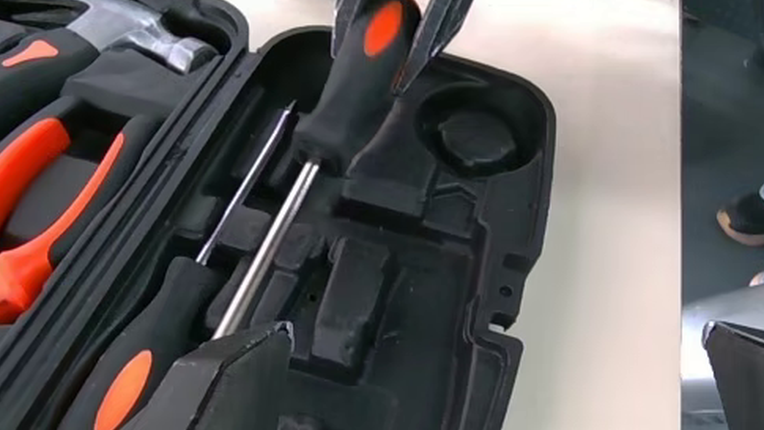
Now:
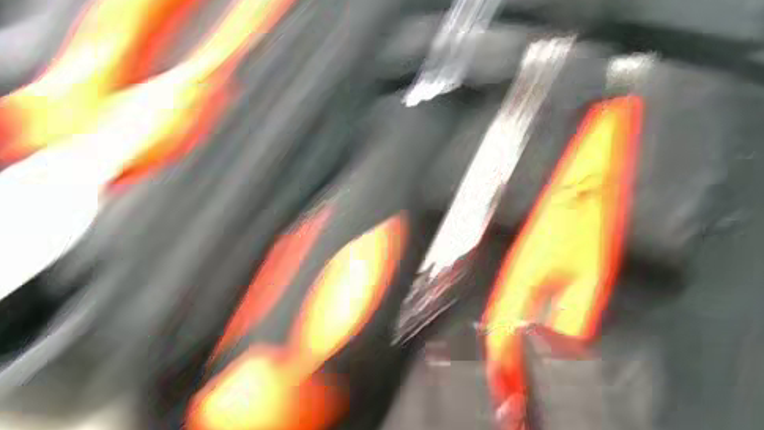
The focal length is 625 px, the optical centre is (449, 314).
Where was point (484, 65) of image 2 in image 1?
[245, 235]
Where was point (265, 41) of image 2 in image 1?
[92, 219]
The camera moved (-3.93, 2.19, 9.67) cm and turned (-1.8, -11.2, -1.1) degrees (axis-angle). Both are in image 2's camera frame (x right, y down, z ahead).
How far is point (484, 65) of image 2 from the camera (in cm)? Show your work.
Match in image 1: (245, 235)
Lens distortion: small
Without the rotation = (245, 235) rotated by (1.8, 11.2, 1.1) degrees = (375, 216)
Parallax in y = 216 - 65 = 151 px
Pixels from centre = 216 - 314 = -98 px
Depth = (focal length * move down - pixels from centre * move ahead) / parallax = (625 * 2.19 - (-98) * 9.67) / 151 = (1368.75 - (-947.66)) / 151 = 2316.41 / 151 = 15.3 cm
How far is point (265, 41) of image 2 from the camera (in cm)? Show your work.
Match in image 1: (92, 219)
Lens distortion: small
Without the rotation = (92, 219) rotated by (1.8, 11.2, 1.1) degrees = (240, 202)
Parallax in y = 202 - 41 = 161 px
Pixels from centre = 202 - 314 = -112 px
Depth = (focal length * move down - pixels from centre * move ahead) / parallax = (625 * 2.19 - (-112) * 9.67) / 161 = (1368.75 - (-1083.04)) / 161 = 2451.79 / 161 = 15.2 cm
